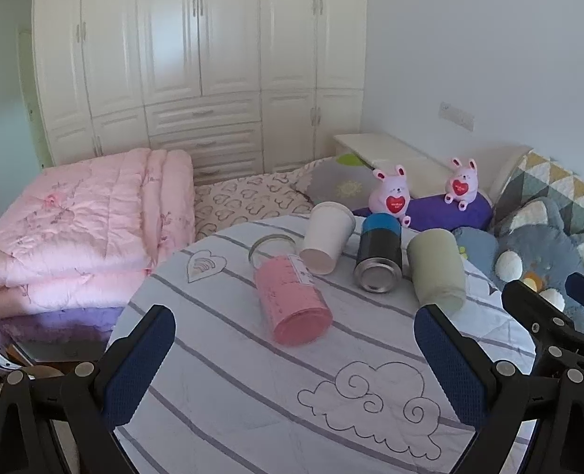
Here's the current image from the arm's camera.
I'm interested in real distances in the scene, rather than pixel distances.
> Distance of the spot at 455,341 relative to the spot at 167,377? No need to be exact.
11 inches
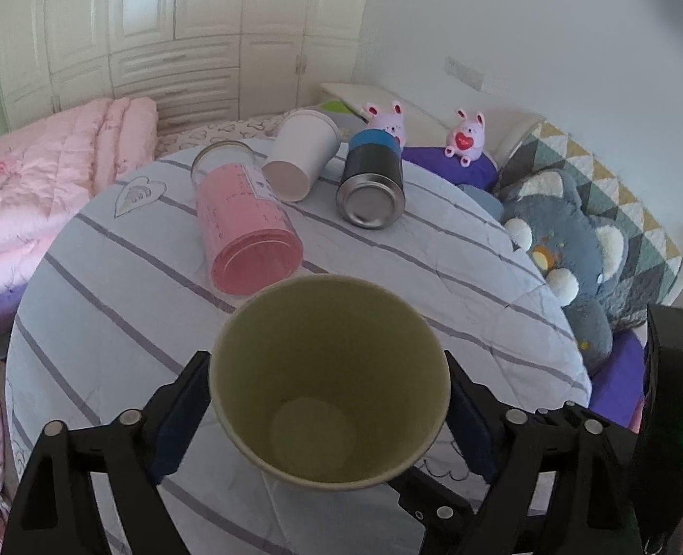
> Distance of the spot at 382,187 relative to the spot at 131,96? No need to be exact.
71 inches
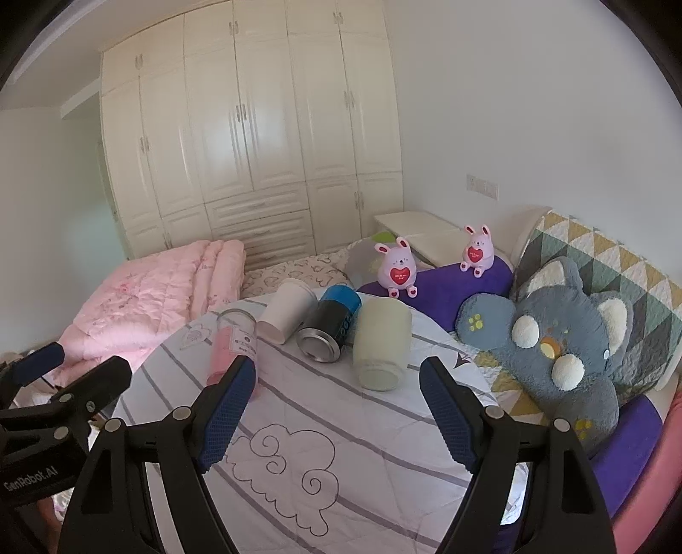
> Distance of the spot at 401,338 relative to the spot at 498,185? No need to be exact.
45 inches
